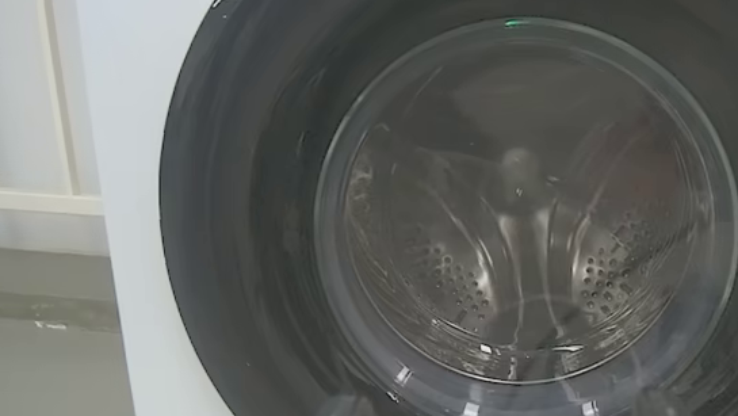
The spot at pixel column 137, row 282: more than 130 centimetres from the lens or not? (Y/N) N
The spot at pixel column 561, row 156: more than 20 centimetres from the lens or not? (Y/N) Y
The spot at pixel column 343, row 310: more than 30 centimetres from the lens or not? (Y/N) Y
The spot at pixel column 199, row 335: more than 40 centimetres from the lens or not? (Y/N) Y
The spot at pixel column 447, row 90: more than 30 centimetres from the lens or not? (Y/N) Y
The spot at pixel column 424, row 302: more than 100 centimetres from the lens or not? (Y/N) N
